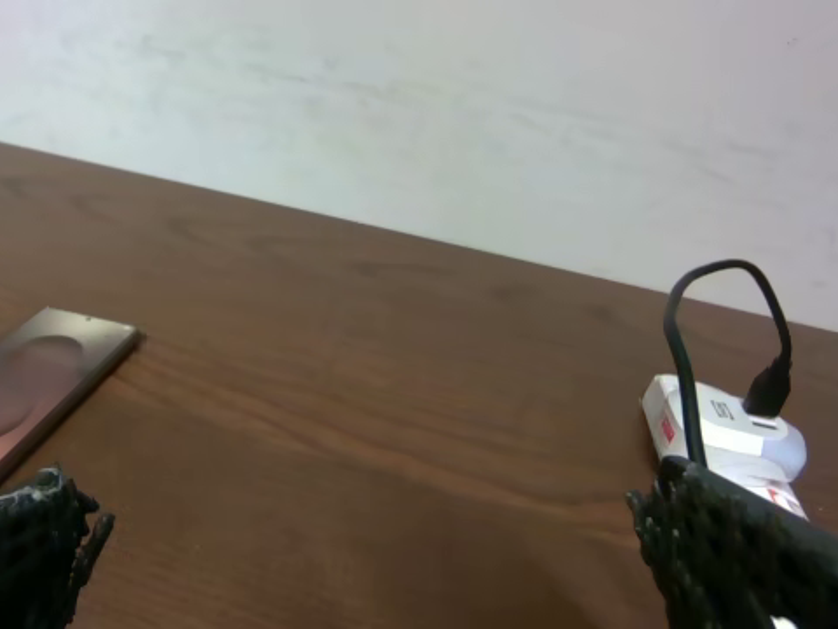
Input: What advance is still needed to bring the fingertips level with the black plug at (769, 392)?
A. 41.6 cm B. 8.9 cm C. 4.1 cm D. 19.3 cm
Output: D
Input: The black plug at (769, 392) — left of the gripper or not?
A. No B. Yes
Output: A
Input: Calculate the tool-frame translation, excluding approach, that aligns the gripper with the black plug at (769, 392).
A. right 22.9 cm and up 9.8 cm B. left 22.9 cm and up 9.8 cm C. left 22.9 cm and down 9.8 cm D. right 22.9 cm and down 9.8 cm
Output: D
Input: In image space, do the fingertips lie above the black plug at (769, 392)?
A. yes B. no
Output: B
